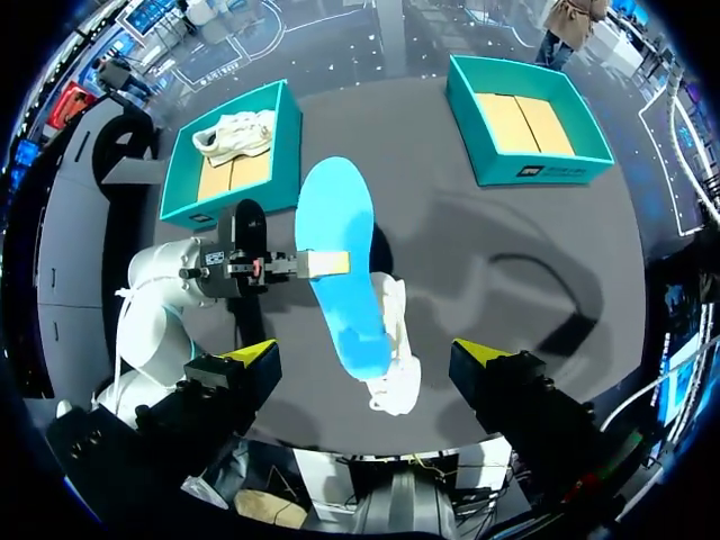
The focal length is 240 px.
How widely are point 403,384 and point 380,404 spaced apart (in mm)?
64

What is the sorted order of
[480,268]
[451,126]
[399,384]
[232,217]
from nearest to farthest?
1. [232,217]
2. [399,384]
3. [480,268]
4. [451,126]

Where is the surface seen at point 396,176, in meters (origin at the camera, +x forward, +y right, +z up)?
(0.505, 0.069, 0.185)

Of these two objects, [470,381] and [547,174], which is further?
[547,174]

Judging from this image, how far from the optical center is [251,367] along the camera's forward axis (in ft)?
0.253

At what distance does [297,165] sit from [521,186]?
537mm

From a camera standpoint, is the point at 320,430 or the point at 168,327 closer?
the point at 168,327

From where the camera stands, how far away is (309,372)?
1.581ft

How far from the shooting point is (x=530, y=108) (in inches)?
18.08

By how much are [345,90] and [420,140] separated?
278 millimetres

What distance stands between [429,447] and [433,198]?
573mm

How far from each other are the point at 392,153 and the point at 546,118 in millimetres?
492

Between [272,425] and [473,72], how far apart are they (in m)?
1.043

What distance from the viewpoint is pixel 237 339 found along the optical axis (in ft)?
1.708

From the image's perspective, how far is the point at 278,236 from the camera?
53.2cm

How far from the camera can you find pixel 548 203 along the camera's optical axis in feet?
1.442

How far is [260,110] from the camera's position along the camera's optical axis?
0.518 meters

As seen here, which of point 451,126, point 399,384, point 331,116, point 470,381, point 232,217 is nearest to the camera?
point 470,381

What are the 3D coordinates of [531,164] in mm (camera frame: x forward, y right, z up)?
(361, 328, 186)

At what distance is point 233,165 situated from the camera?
0.580m

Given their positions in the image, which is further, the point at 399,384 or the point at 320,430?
the point at 320,430

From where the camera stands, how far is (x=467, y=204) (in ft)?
1.553

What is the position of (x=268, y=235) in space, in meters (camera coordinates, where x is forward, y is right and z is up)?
(0.537, -0.232, 0.056)
